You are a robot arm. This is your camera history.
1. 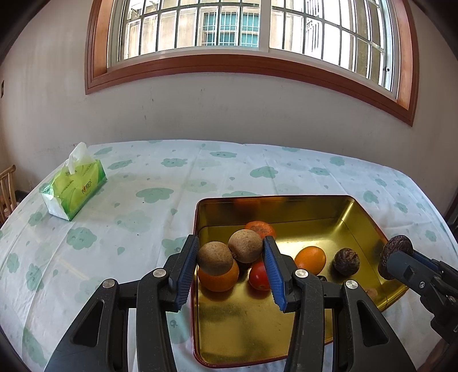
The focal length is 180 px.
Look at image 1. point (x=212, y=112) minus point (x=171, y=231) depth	13.4 inches.
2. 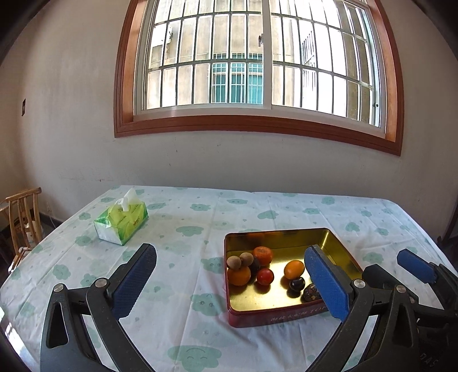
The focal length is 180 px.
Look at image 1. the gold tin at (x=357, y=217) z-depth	8.5 inches.
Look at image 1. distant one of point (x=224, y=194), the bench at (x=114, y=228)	Point (x=224, y=194).
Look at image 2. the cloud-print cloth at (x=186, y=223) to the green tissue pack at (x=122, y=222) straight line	6.8 inches.
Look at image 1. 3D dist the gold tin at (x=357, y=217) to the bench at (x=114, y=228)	14.5 inches.
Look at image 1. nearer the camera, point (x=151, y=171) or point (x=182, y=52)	Point (x=151, y=171).
